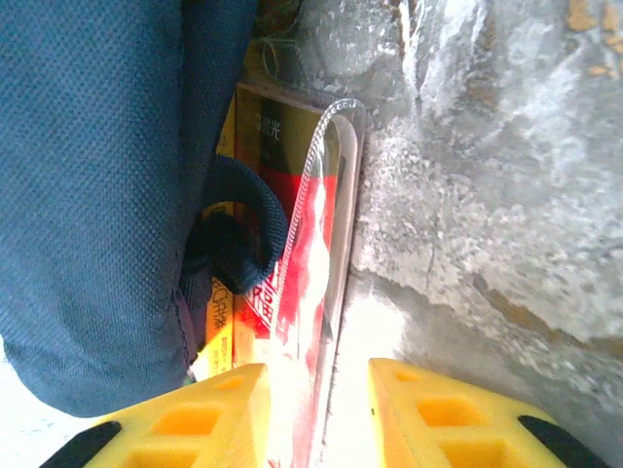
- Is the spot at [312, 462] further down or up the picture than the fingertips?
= Down.
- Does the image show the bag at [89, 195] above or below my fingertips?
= Above.
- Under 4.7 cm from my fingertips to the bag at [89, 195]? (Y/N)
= N.
